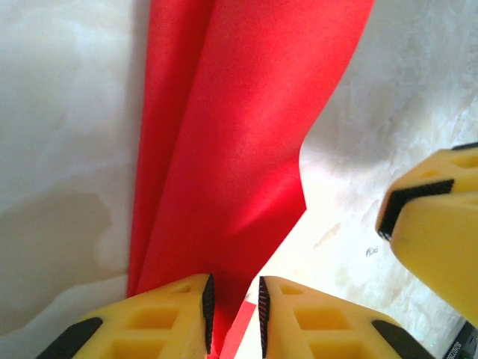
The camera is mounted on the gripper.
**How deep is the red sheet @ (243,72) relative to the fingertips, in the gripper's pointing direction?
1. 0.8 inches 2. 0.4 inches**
1

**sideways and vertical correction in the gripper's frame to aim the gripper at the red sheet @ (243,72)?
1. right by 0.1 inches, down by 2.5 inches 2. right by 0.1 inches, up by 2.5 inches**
2

